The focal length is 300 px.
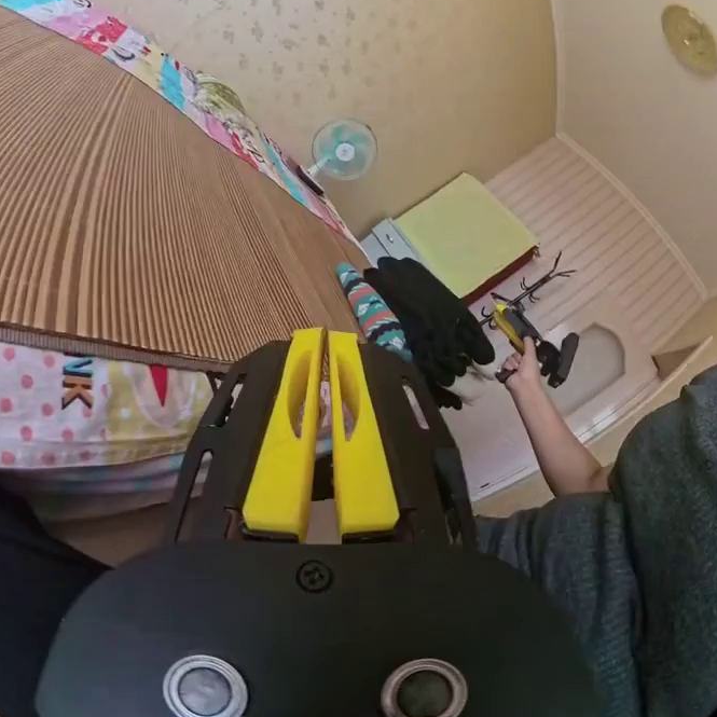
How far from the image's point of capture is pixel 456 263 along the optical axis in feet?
7.904

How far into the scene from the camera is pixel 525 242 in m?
2.198

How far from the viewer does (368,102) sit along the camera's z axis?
156.2 cm

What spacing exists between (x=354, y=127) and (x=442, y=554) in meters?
1.959

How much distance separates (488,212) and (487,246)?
1.022ft

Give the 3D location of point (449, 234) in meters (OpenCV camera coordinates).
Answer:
(0.799, -1.053, 2.427)

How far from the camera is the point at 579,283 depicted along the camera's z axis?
2246 mm

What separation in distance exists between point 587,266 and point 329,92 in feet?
8.181

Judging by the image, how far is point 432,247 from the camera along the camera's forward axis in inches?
97.75

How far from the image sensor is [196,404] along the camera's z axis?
268 millimetres

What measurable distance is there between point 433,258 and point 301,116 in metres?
1.539

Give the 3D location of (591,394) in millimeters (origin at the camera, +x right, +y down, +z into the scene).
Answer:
(2086, 341, 2270)

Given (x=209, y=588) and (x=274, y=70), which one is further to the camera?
(x=274, y=70)

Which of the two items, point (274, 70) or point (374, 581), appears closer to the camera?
point (374, 581)

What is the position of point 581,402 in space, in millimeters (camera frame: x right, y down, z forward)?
(2002, 415, 2308)

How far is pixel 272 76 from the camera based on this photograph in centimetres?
118.4

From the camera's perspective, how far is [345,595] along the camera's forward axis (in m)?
0.045

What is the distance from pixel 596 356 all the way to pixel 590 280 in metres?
0.659

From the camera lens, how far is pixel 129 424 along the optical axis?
20.3cm

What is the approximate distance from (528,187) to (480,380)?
247.4 cm
